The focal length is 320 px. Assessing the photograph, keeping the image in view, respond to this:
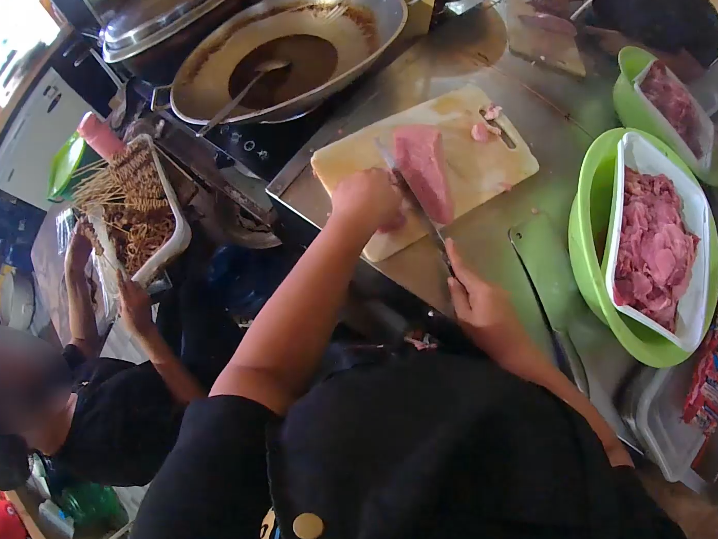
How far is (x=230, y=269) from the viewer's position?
950 millimetres

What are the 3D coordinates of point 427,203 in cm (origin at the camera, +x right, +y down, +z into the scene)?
(9.0, -8.8, 40.7)

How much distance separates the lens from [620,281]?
0.300 metres

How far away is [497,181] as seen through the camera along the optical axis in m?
0.433

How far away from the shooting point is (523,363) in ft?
0.993

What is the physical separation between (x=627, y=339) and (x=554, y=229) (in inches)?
8.52

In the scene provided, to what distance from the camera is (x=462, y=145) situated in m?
0.449

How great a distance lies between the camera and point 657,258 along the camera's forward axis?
27.1 cm

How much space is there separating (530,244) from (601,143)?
0.641ft

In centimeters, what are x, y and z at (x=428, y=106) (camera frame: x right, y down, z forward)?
(10.8, -27.0, 46.4)

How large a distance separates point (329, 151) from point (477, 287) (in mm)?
289

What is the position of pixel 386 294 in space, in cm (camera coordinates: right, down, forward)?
(4.6, 4.1, 52.3)

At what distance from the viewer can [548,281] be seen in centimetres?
41.0

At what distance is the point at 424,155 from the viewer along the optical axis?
40.8cm

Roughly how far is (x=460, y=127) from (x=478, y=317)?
1.017ft

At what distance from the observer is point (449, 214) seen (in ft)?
1.363
